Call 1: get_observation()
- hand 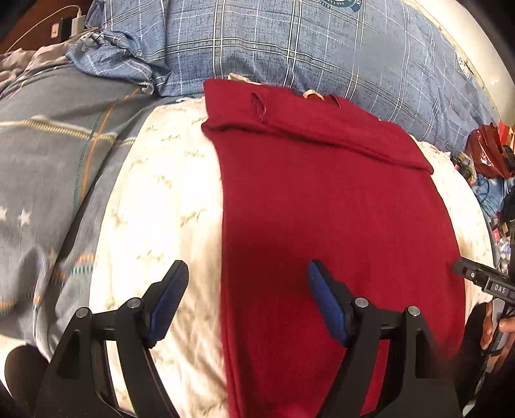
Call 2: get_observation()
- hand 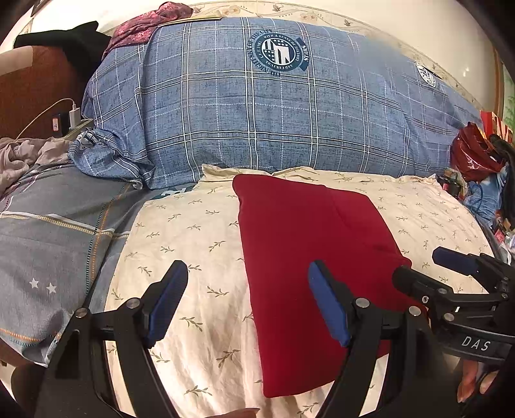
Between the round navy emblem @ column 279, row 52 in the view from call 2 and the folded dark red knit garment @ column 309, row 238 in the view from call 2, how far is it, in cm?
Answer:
44.5
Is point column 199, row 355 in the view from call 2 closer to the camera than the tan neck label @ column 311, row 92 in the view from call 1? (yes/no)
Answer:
yes
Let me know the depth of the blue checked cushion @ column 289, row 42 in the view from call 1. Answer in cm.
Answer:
27.9
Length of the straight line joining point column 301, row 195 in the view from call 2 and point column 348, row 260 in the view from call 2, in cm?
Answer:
10.6
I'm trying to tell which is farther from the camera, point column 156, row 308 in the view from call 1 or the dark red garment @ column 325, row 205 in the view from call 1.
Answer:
dark red garment @ column 325, row 205 in the view from call 1
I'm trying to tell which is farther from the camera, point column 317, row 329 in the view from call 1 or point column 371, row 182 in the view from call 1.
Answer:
point column 371, row 182 in the view from call 1
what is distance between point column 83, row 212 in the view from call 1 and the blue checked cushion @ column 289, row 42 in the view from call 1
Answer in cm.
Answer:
43.6
